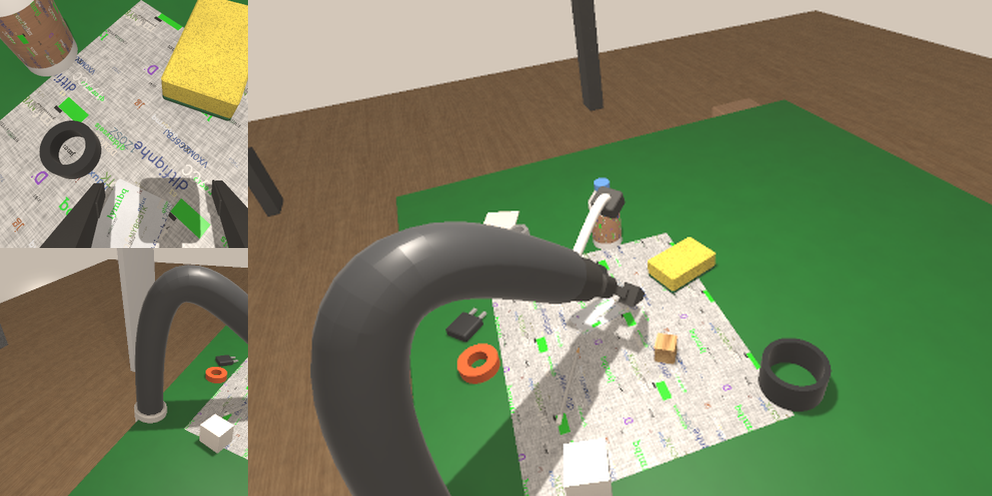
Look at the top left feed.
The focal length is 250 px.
Query: Of the two, the card located at (131, 218) and point (29, 63), which one is farther back?
[A] the card located at (131, 218) [B] point (29, 63)
Result: [B]
Query: Report the depth value at the bottle located at (31, 32).
[A] 0.135m [B] 0.673m [C] 0.394m [D] 0.230m
Result: [D]
Query: Between the sponge located at (214, 57) and point (75, 47), which is further from where the shot was taken?
[A] the sponge located at (214, 57) [B] point (75, 47)
Result: [B]
Query: At what distance from the camera does point (125, 5) appear?
[A] 0.310m [B] 0.662m
Result: [A]
Query: Can you tell how far point (180, 202) is from the camera?
[A] 0.445m [B] 0.641m [C] 0.214m [D] 0.308m
Result: [C]
